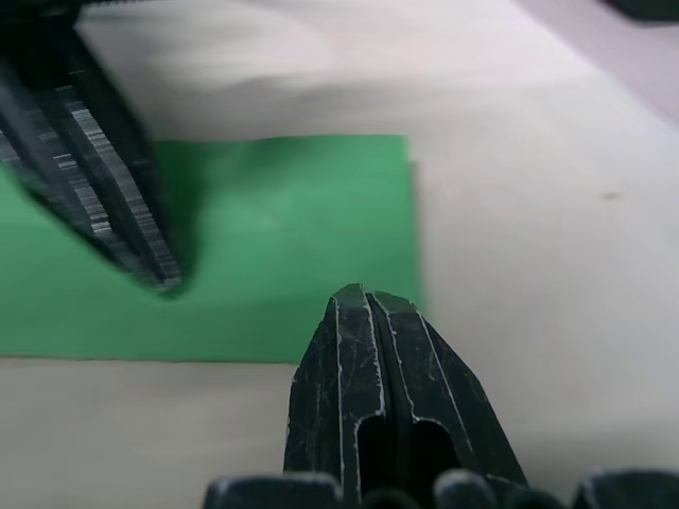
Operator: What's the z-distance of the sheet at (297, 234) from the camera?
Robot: about 0.122m
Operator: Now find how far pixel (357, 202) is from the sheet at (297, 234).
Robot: about 0.023m
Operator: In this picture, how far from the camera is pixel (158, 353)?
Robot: about 0.102m
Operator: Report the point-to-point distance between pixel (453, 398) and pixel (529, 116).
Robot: about 0.157m
